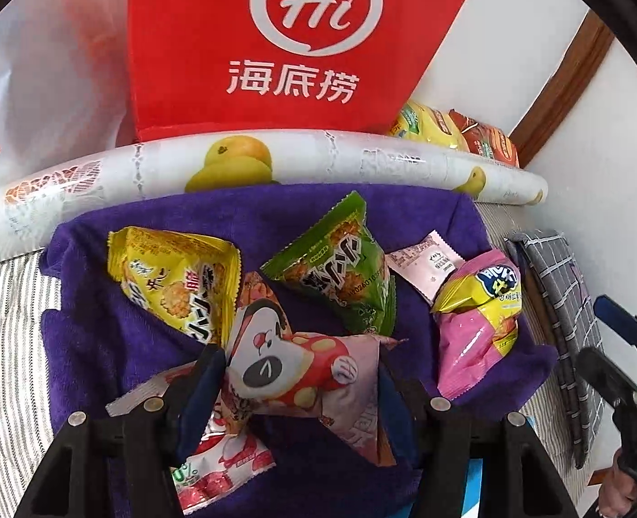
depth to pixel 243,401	96 mm.
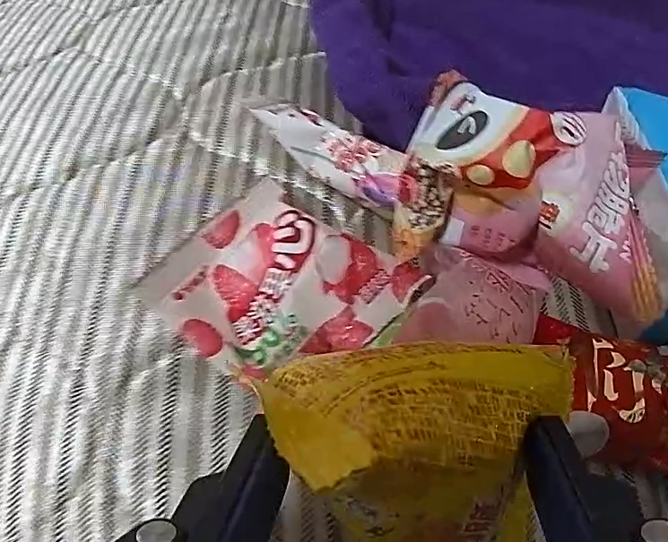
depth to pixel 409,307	160 mm.
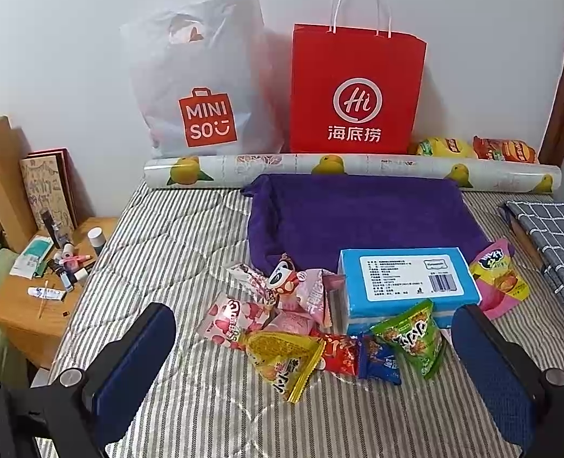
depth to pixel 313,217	523 mm.
